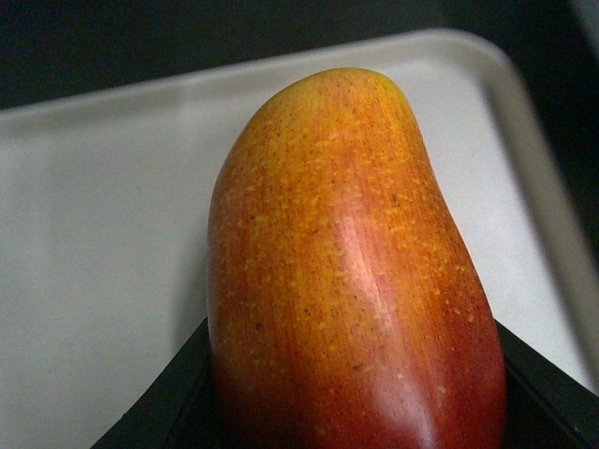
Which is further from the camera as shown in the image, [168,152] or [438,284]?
[168,152]

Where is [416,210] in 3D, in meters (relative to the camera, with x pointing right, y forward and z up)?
(0.019, 0.067, 0.004)

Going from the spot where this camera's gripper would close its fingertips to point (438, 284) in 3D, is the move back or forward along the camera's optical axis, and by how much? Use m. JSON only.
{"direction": "back", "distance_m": 0.036}

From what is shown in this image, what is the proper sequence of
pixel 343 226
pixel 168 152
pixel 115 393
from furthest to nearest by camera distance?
pixel 168 152, pixel 115 393, pixel 343 226

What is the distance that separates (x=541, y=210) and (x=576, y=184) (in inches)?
0.67

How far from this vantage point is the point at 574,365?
4.78 inches

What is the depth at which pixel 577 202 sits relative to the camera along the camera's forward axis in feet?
0.437

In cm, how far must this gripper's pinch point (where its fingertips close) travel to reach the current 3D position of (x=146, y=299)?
7.6

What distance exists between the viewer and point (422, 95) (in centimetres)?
15.0

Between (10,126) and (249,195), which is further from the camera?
(10,126)

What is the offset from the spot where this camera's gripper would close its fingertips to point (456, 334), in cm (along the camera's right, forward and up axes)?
(1.6, -3.7, 0.6)

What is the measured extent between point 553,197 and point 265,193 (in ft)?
0.381

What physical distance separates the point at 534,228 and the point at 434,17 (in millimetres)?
100

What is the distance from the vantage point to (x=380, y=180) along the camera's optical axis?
6.7cm

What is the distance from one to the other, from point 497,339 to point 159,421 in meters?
0.064

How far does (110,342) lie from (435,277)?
0.386ft

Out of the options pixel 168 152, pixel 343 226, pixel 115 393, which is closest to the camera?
pixel 343 226

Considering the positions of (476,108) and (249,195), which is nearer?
(249,195)

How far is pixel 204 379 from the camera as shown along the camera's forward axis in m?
0.072

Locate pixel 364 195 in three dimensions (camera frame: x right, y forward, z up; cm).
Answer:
(0.9, 6.4, 0.6)

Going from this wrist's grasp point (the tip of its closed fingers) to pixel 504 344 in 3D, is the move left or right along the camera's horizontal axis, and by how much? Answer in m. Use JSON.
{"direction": "right", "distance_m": 0.031}

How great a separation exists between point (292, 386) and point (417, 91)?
13.2cm

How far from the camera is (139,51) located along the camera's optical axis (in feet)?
0.537

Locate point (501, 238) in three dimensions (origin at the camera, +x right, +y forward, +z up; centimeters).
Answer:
(6.7, 13.2, -0.2)

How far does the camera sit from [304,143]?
69 millimetres

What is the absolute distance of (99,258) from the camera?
140mm

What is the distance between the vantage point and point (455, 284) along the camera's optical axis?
0.067 meters
